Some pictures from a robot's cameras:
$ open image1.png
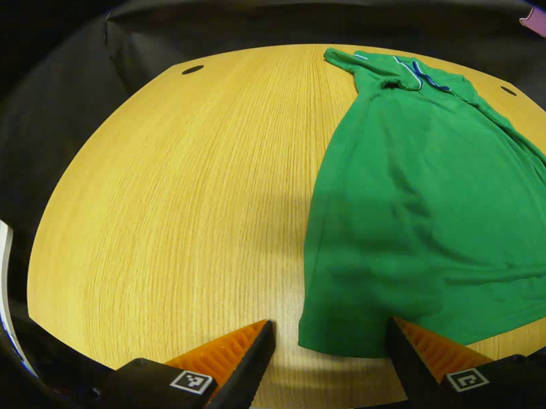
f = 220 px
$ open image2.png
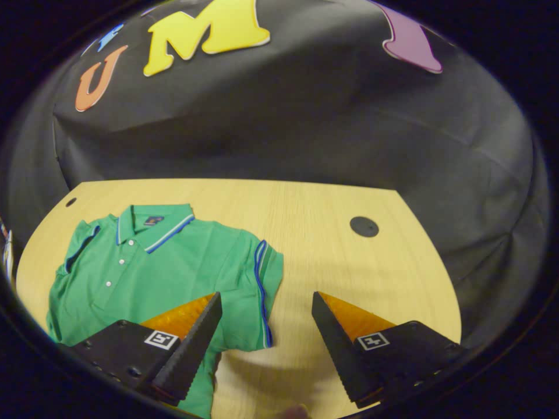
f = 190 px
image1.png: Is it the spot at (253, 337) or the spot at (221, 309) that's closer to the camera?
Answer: the spot at (253, 337)
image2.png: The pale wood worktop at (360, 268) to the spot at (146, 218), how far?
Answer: 378 millimetres
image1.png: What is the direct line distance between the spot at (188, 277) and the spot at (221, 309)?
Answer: 38 millimetres
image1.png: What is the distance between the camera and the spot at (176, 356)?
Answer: 120 millimetres
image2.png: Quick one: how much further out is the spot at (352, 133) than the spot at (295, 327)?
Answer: 175 millimetres
